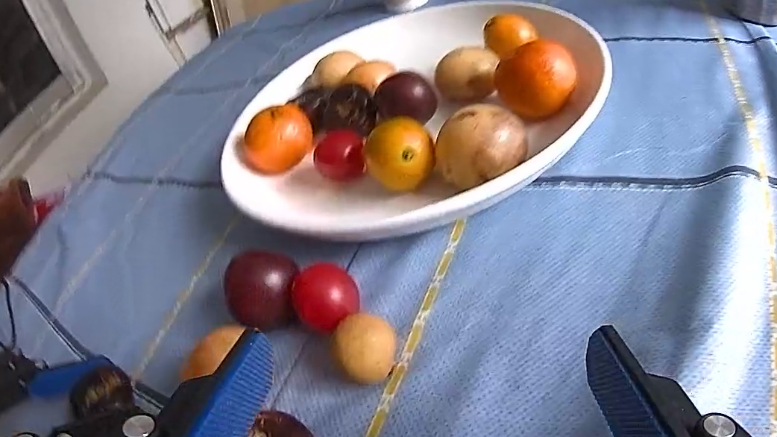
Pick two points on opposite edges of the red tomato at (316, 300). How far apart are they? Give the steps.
True span ≈ 2.9 cm
Endpoints: (297, 315), (350, 276)
Apparent span = sqrt((350 - 297)^2 + (315 - 276)^2) = 66 px
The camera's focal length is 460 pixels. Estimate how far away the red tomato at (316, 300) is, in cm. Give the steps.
Distance = focal length * true span / apparent span = 460 * 2.9 / 66 = 20.2 cm
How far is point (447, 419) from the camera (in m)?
0.16
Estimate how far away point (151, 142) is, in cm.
45.2
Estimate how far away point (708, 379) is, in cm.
13.4
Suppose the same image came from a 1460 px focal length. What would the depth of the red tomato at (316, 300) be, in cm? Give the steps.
Distance = focal length * true span / apparent span = 1460 * 2.9 / 66 = 64.2 cm
